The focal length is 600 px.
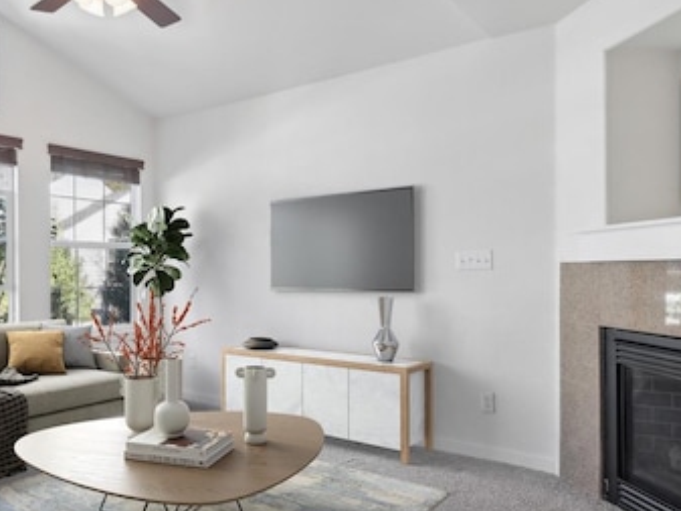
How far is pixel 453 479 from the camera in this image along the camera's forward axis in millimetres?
3400

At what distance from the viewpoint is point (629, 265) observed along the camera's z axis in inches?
121

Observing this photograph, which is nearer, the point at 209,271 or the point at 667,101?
the point at 667,101

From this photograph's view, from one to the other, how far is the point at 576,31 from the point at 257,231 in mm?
2681

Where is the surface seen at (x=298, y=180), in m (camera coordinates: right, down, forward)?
(-0.36, -0.59, 4.80)

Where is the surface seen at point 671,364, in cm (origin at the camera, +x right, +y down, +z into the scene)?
(145, 49, 284)

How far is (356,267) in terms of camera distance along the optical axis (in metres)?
4.39

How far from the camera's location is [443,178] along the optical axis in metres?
4.13

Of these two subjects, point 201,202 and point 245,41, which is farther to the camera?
point 201,202

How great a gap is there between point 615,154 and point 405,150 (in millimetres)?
1403

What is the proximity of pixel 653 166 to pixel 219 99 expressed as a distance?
3.40m

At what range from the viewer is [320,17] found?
402 centimetres

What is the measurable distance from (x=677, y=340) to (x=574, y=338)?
671 mm

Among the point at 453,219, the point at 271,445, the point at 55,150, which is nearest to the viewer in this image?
the point at 271,445

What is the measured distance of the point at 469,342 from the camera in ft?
13.0

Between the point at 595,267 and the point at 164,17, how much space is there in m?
2.66

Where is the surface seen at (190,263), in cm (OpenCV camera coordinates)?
(-142, 8, 546)

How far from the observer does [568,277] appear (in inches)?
138

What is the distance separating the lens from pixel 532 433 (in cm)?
372

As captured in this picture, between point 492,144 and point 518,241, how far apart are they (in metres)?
0.64

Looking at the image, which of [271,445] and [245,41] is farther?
[245,41]

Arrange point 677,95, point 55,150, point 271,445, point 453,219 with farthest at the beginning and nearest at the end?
1. point 55,150
2. point 453,219
3. point 677,95
4. point 271,445

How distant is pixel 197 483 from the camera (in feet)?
6.57
